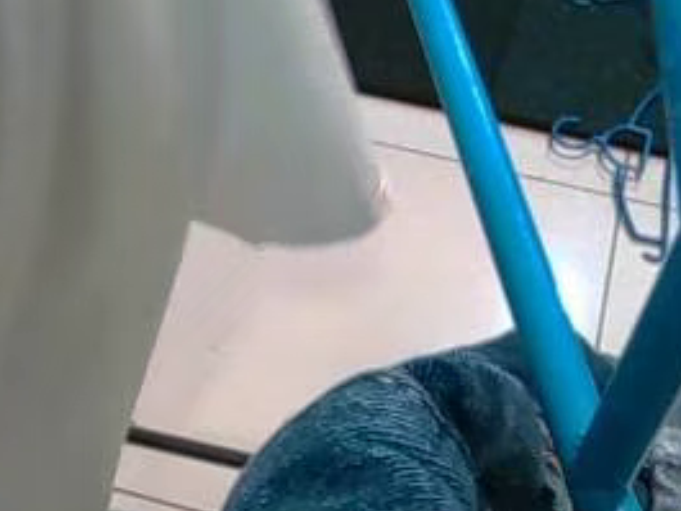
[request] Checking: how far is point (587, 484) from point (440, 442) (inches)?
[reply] 0.7 inches.
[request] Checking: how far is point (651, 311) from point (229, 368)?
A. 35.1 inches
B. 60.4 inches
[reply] A.
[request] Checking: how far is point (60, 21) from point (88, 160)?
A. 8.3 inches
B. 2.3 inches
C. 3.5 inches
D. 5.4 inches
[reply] B.
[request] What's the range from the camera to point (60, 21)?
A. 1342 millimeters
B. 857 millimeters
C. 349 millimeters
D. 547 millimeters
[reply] C.
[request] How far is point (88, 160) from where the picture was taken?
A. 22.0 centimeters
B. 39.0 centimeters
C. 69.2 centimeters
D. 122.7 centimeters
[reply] B.
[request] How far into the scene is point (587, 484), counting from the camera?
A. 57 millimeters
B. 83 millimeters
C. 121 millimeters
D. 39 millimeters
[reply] B.
